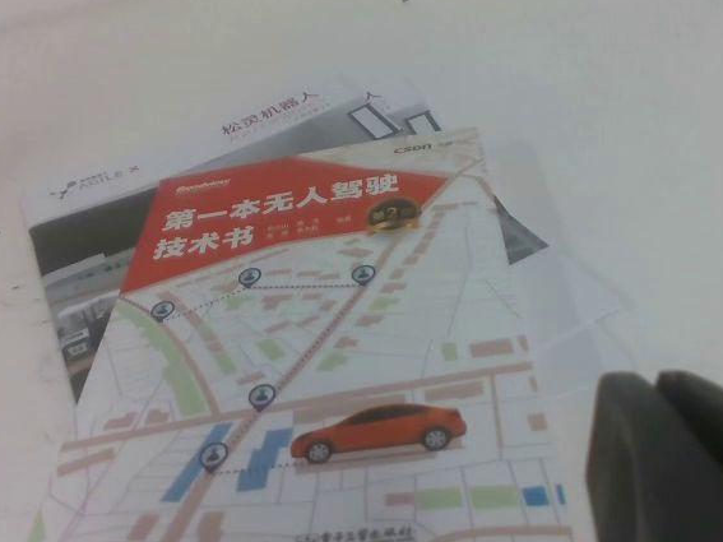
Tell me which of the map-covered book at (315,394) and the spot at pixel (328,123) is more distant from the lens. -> spot at pixel (328,123)
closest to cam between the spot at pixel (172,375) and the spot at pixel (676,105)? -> spot at pixel (172,375)
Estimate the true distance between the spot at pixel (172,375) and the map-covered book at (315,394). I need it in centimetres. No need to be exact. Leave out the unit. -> 6
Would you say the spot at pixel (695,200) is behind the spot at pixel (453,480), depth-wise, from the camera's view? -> yep
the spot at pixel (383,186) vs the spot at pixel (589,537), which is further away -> spot at pixel (383,186)
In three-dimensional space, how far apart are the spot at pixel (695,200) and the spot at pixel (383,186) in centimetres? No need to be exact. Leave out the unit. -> 14
